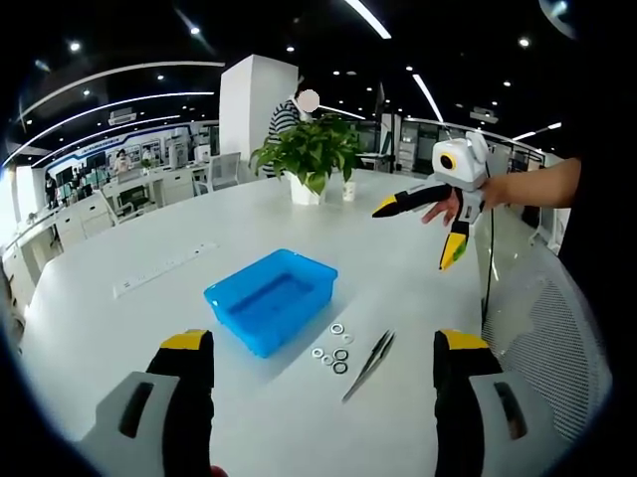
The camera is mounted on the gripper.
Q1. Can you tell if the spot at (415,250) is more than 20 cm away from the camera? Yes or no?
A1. Yes

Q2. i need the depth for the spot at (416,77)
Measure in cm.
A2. 289.0 cm

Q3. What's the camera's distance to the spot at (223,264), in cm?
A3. 40.6 cm

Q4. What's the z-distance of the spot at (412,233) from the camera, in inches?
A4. 22.7 in

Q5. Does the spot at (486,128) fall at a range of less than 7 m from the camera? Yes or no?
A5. Yes

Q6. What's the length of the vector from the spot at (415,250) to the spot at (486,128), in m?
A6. 6.277 m

